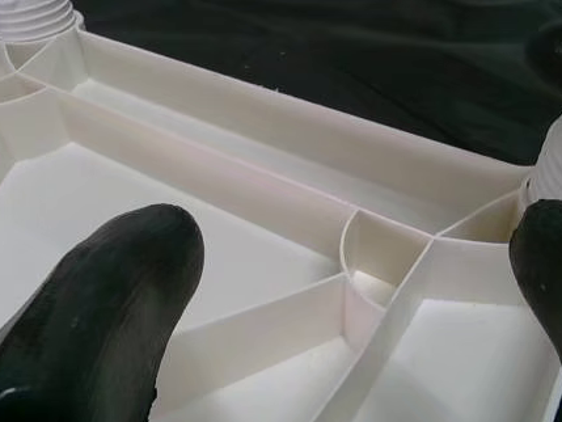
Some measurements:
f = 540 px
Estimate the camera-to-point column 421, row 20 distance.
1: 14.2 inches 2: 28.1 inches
1
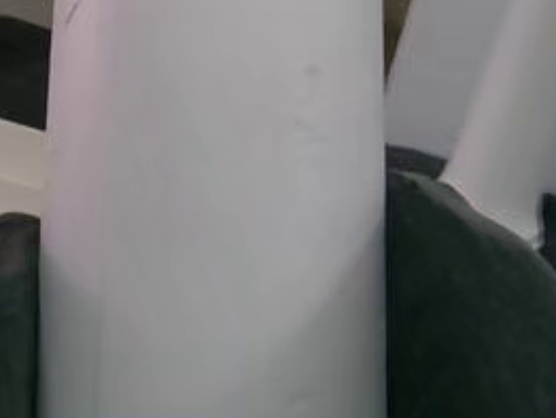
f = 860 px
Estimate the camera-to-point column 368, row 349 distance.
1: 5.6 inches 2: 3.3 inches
2
